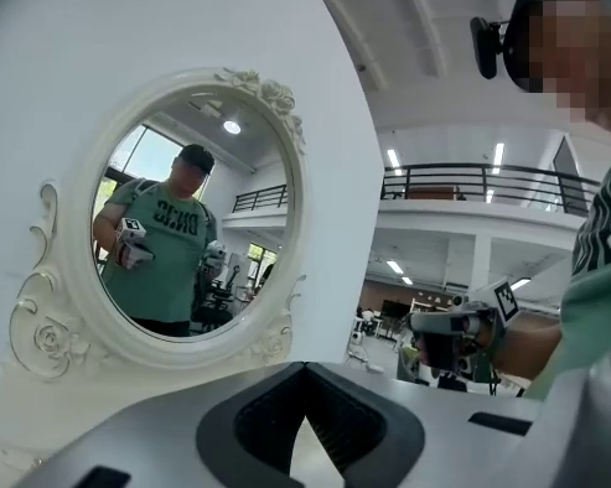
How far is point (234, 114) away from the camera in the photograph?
0.396 metres

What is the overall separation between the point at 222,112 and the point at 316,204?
372 millimetres

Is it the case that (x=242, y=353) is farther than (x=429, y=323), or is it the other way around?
(x=242, y=353)

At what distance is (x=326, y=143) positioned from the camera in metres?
0.631

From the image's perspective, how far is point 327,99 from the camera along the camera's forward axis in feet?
2.049

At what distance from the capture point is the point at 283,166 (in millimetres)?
510

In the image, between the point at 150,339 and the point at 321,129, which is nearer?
the point at 150,339

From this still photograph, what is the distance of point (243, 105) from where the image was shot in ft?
1.272

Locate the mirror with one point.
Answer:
(182,221)

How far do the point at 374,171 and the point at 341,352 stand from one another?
3.496 ft

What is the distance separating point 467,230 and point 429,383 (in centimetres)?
216.8

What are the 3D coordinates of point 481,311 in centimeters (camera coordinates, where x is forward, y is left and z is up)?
(19.1, -24.8, -8.7)

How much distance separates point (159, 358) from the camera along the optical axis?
25.1 cm

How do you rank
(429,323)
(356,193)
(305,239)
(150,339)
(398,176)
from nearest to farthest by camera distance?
(429,323), (150,339), (305,239), (356,193), (398,176)

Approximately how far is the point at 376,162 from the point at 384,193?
2.680 m

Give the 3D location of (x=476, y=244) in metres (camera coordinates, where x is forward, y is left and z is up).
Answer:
(2.017, -2.316, 0.065)

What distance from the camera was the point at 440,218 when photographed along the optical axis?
2.481 m

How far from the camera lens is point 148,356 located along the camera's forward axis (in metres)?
0.236
